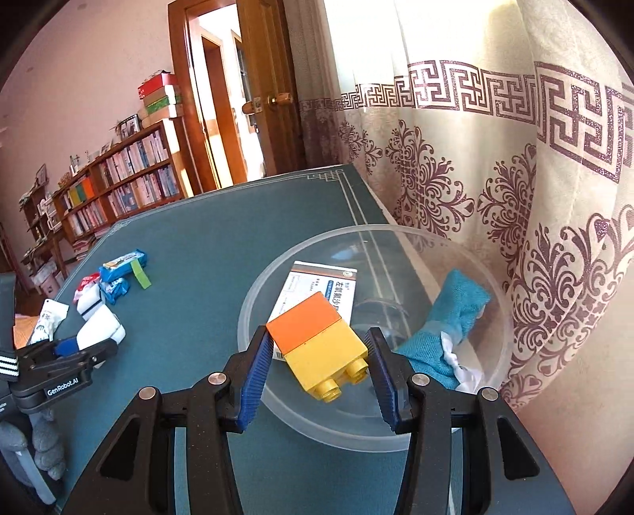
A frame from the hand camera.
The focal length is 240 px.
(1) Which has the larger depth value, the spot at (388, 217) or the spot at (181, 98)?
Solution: The spot at (181, 98).
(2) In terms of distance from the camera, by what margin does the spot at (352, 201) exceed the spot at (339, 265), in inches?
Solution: About 5.6 inches.
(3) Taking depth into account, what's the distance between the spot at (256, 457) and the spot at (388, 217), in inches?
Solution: About 13.4 inches.
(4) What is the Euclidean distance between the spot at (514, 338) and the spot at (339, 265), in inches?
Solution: About 7.5 inches.
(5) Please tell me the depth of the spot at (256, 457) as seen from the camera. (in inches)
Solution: About 5.1 inches.
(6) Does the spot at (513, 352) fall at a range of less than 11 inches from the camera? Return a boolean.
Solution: True
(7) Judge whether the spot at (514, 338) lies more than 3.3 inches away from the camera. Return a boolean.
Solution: True
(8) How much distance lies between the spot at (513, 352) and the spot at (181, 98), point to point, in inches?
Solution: About 73.7 inches.
